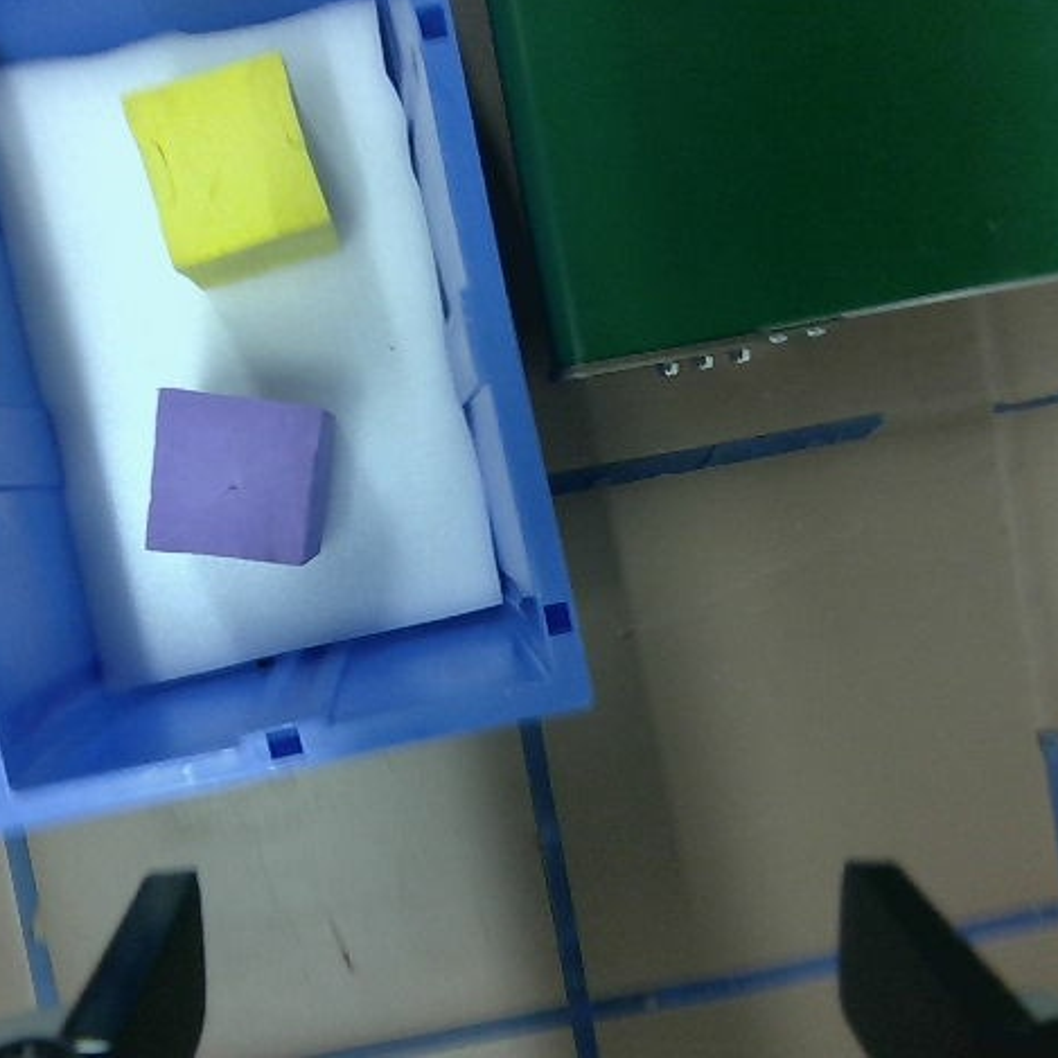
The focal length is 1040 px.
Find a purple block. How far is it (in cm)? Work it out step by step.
Pixel: (242, 465)
Opposite edges: (232, 556), (247, 399)
Apparent span = √((247 - 232)² + (556 - 399)²) = 158 px
Real span ≈ 5.5 cm
Depth = focal length · real span / apparent span = 1040 · 5.5 / 158 = 36.2 cm
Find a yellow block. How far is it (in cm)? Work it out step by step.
Pixel: (217, 134)
Opposite edges: (201, 75), (259, 269)
Apparent span = √((259 - 201)² + (269 - 75)²) = 202 px
Real span ≈ 6.9 cm
Depth = focal length · real span / apparent span = 1040 · 6.9 / 202 = 35.5 cm
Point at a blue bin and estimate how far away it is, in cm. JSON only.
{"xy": [62, 747], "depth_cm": 35.2}
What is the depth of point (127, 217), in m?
0.411
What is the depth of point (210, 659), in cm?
41.1
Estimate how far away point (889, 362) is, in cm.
44.9
